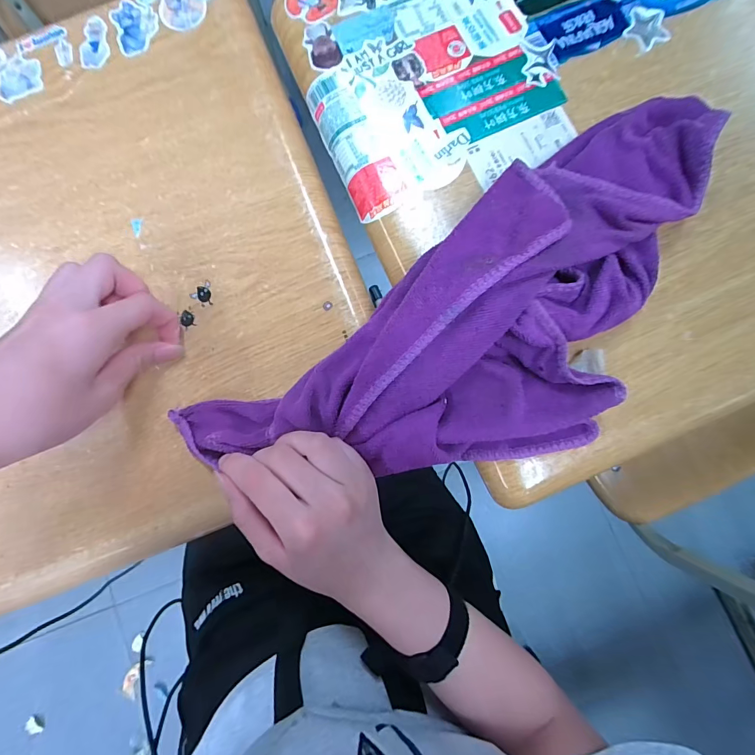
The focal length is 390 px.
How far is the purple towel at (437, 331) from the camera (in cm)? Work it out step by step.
Endpoints: (204, 465), (704, 102)
Actual span ~ 35.7 cm
Apparent span = sqrt((704 - 204)**2 + (465 - 102)**2) = 618 px
Distance from the camera = focal length * actual span / apparent span = 390 * 35.7 / 618 = 22.5 cm
